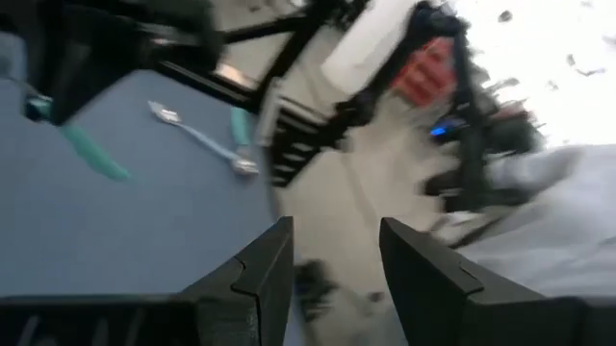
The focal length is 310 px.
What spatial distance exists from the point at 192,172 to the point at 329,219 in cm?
150.2

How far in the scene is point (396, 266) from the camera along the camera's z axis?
9.0 cm

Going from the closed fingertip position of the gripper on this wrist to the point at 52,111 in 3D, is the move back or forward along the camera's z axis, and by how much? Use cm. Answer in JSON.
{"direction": "forward", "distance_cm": 8.8}

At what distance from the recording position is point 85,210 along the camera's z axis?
1.083 ft

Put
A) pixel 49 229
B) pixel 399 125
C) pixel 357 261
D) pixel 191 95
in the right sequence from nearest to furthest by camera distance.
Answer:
pixel 49 229
pixel 191 95
pixel 357 261
pixel 399 125

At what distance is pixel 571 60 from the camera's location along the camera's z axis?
133.82 inches

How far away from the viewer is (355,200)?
227.7 centimetres

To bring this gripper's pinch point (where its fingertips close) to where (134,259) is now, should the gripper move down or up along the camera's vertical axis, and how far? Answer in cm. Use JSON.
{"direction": "down", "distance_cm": 7.0}

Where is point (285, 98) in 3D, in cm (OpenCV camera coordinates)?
(-6.0, -18.6, 74.3)

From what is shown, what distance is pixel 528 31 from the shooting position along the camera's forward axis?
3.62 metres

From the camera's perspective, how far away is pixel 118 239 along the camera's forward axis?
1.093ft

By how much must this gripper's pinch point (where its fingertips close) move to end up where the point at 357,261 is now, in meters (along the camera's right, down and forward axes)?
(0.262, 0.479, 1.703)

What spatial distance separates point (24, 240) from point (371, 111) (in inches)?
28.79

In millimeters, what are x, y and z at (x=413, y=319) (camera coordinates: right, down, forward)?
(26, 37, 80)

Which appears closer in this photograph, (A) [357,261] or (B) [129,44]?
(B) [129,44]

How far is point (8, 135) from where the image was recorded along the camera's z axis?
33.0 centimetres

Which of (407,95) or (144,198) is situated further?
(407,95)

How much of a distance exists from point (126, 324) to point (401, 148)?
4.01 metres

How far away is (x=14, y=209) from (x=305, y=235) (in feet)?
4.75

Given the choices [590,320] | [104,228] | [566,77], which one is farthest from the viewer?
[566,77]

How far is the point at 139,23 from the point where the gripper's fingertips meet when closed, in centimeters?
20.4

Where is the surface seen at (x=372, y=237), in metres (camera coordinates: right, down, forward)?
(0.407, 0.409, 2.074)

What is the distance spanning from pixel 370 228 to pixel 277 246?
2.13 meters

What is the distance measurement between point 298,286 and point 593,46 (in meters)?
4.43

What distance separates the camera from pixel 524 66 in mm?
3666

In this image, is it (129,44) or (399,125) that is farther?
(399,125)

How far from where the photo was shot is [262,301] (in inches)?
2.38
